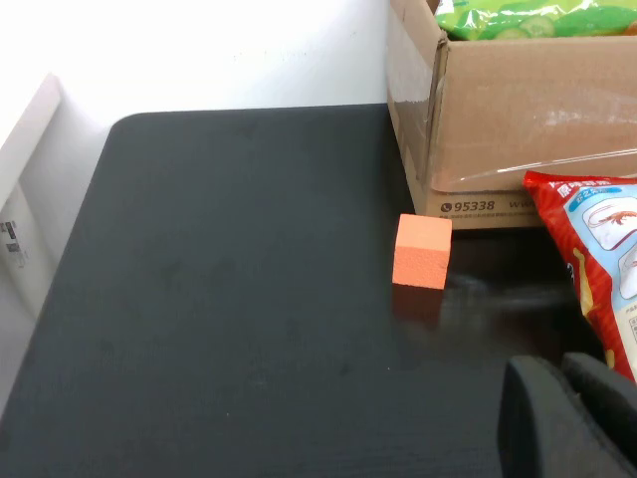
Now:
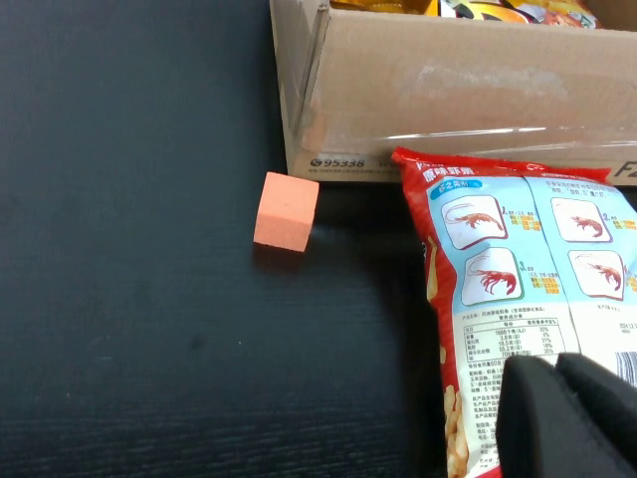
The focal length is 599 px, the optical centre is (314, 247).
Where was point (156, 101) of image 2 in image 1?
[294, 182]
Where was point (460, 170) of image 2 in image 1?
[595, 183]
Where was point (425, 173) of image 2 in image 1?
[560, 189]
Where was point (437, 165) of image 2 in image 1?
[571, 181]
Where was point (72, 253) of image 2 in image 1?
[227, 298]
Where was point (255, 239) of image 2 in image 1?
[394, 280]
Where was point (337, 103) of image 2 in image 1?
[462, 135]
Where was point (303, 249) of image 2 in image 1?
[442, 287]
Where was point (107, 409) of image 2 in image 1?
[265, 426]
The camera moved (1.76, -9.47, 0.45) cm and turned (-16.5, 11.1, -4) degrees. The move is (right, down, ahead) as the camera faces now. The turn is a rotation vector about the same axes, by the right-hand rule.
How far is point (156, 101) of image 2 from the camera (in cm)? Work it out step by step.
Same point in image 1: (294, 182)
Lens distortion: small
Corrected for the turn = (294, 182) rotated by (16.5, -11.1, 4) degrees = (180, -14)
Parallax in y = -14 - 101 = -115 px
Pixels from centre = -14 - 247 = -261 px
Depth = (focal length · move down - pixels from centre · move ahead) / parallax = (599 · (-9.47) - (-261) · 0.45) / (-115) = (-5672.53 - (-117.45)) / (-115) = -5555.08 / (-115) = 48.3 cm
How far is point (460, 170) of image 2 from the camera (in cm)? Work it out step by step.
Same point in image 1: (595, 183)
Lens distortion: small
Corrected for the turn = (595, 183) rotated by (16.5, -11.1, 4) degrees = (487, 25)
Parallax in y = 25 - 170 = -145 px
Pixels from centre = 25 - 247 = -222 px
Depth = (focal length · move down - pixels from centre · move ahead) / parallax = (599 · (-9.47) - (-222) · 0.45) / (-145) = (-5672.53 - (-99.9)) / (-145) = -5572.63 / (-145) = 38.4 cm
